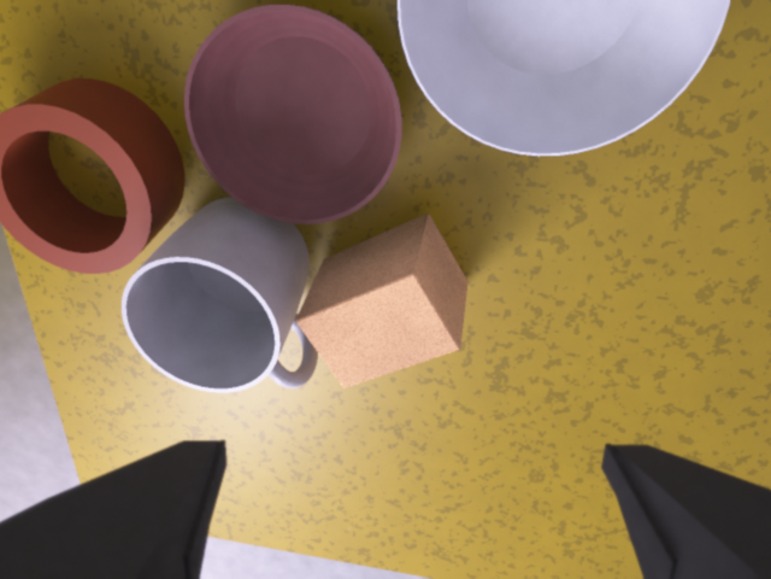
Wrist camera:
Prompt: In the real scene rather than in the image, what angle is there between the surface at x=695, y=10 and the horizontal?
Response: 55°

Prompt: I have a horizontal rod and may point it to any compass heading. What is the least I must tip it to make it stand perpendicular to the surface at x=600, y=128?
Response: 23°

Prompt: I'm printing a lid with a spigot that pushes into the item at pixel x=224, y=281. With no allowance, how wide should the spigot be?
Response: 86 mm

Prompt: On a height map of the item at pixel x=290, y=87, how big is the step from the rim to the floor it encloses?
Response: 23 mm

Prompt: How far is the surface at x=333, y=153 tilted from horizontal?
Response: 0°

